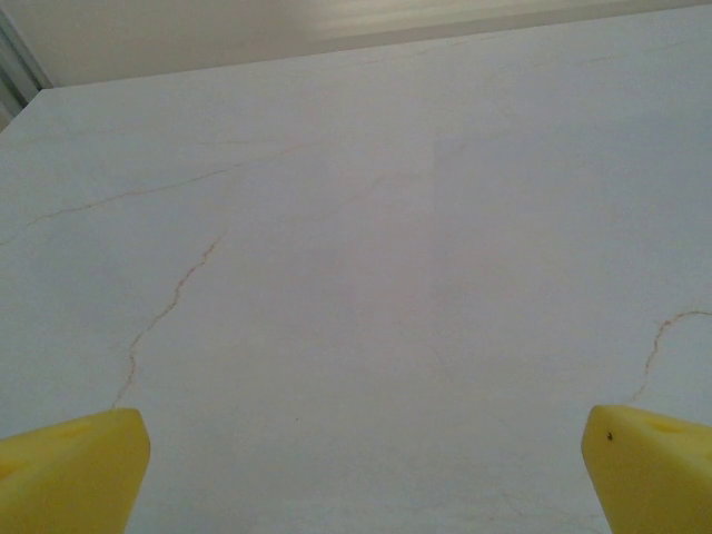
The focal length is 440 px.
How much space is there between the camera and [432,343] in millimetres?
186

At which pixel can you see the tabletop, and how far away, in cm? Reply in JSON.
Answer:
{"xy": [167, 312], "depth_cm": 21.4}

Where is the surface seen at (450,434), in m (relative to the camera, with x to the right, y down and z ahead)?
(0.034, 0.062, 0.161)

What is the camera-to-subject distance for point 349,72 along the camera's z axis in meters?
0.353

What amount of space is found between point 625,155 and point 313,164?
7.28 inches

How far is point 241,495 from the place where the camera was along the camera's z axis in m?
0.155

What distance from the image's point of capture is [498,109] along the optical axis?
0.294m

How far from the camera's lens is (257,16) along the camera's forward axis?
14.86 inches

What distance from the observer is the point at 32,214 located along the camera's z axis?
0.280 meters

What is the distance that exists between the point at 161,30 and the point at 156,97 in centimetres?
6.9

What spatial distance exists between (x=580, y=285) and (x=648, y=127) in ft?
0.455

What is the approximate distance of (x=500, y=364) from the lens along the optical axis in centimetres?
17.6

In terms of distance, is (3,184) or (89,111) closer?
(3,184)

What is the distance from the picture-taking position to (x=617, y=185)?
0.769 feet

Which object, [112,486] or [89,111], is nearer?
[112,486]

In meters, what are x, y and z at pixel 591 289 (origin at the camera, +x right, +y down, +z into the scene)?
(0.105, 0.010, 0.194)

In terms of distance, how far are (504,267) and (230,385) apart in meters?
0.135

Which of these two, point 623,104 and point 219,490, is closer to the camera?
point 219,490
